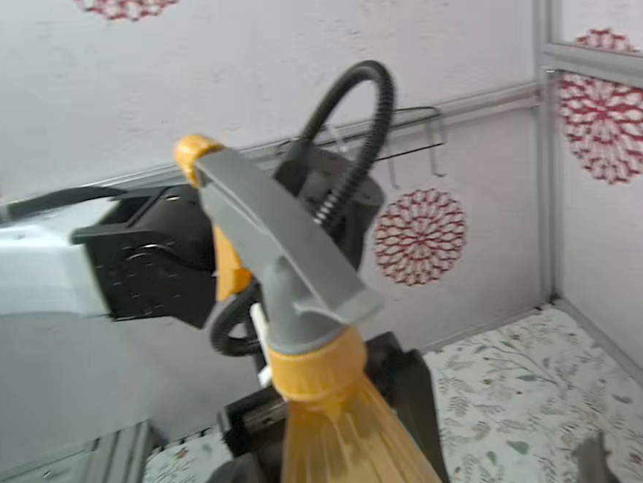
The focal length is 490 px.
The camera's distance to pixel [161, 46] is greater than its distance to pixel [214, 234] by 13 inches.
The distance from the camera to pixel [509, 17] is 27 inches.
Relative to the camera, pixel [588, 332] sits at a depth of 30 inches.
From pixel [161, 46] to pixel [588, 332] it is 30 inches.
The actual distance between pixel [6, 156] and pixel [218, 41] is close to 11 inches.
The camera's distance to pixel [131, 33] comes out to 26 inches.
Pixel [214, 234] and pixel [509, 17] are 24 inches apart.
The z-distance from the camera to pixel [6, 156] is 27 inches.
